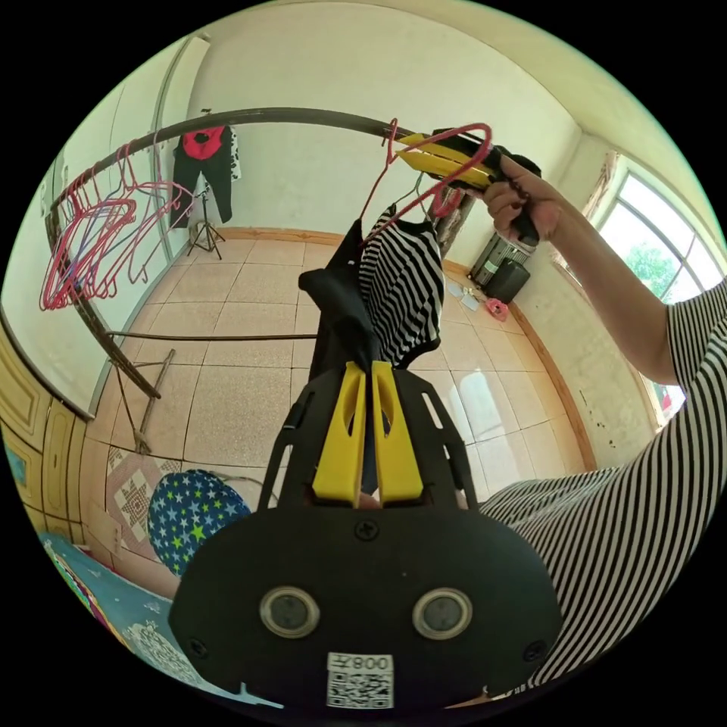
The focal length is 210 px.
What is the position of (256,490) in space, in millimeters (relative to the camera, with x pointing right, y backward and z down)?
(-671, -1062, 722)

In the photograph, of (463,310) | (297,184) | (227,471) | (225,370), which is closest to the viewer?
(227,471)

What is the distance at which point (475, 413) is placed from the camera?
1.88m

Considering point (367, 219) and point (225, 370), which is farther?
point (367, 219)

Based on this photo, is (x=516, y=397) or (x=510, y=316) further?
(x=510, y=316)

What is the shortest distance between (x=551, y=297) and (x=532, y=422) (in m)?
2.29

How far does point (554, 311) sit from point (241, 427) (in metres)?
4.48

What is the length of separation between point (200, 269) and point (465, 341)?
10.985ft

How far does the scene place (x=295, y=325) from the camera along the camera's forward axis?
185.1 centimetres

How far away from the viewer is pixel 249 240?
2.36m

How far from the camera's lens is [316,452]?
7.3 cm

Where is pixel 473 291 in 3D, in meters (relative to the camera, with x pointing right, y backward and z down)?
(1.912, -3.404, -1.412)

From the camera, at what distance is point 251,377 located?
146.1 centimetres

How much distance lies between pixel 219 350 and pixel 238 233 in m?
1.98

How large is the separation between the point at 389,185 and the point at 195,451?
3362mm

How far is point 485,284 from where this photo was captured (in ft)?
11.54

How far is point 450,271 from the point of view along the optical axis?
3544 mm

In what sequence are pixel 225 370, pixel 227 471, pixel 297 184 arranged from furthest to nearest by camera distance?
1. pixel 297 184
2. pixel 225 370
3. pixel 227 471

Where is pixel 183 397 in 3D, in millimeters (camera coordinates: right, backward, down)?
(-1330, -1190, 193)

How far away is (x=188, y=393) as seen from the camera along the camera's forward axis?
1219 mm

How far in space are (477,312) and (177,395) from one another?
150.22 inches

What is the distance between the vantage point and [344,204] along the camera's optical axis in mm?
2285

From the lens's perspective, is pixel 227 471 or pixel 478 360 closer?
pixel 227 471
